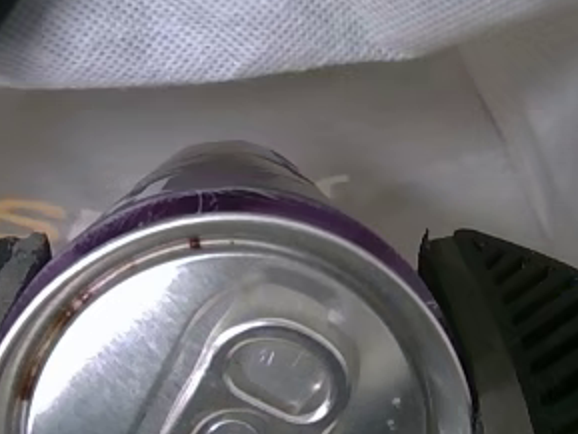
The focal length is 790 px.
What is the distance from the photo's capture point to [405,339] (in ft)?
0.29

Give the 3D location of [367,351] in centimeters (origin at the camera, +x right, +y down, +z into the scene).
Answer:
(0.9, 1.5, 8.8)

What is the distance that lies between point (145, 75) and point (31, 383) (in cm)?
8.0

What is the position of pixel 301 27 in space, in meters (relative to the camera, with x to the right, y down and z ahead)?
(0.002, -0.037, 0.154)

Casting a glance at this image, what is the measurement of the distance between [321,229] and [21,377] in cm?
3.6

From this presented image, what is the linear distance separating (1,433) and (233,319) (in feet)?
0.09

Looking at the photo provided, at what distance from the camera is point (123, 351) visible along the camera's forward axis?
0.283ft

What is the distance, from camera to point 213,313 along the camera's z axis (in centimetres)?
8.6

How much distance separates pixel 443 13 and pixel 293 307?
0.09 meters

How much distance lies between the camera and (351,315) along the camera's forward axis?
8.7 centimetres

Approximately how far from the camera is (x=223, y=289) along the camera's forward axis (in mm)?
86

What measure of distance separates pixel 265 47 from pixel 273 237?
0.253 ft

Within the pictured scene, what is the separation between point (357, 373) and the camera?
8.7 centimetres

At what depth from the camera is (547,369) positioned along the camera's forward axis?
0.288 feet

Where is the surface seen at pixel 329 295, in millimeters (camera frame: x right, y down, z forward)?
(4, 9, 87)

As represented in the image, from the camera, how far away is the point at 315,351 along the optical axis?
86 mm

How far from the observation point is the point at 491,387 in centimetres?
8.5
